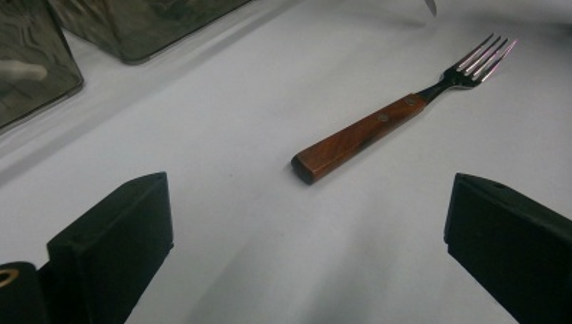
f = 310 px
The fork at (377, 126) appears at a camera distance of 18.0 centimetres.
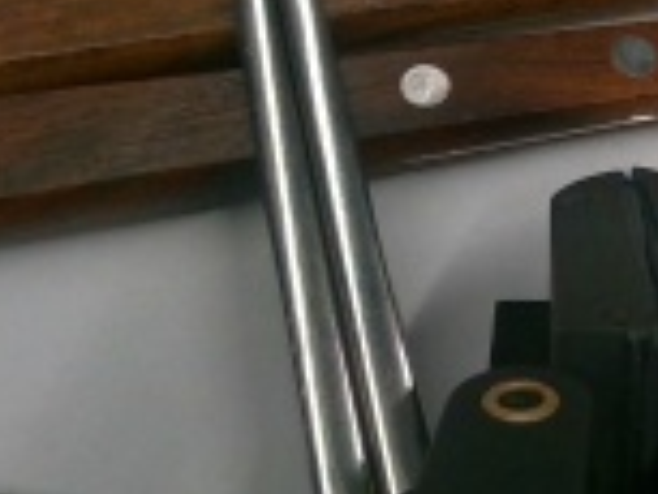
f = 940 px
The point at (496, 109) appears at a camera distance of 11.1 centimetres.
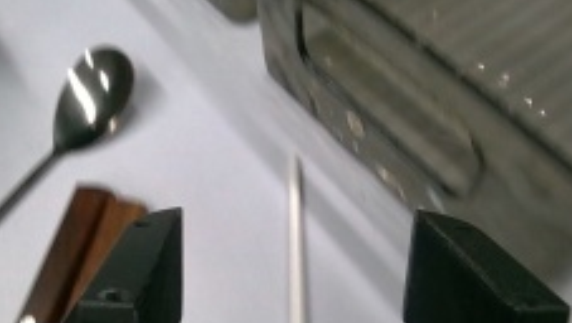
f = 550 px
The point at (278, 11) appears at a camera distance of 20.6 centimetres.
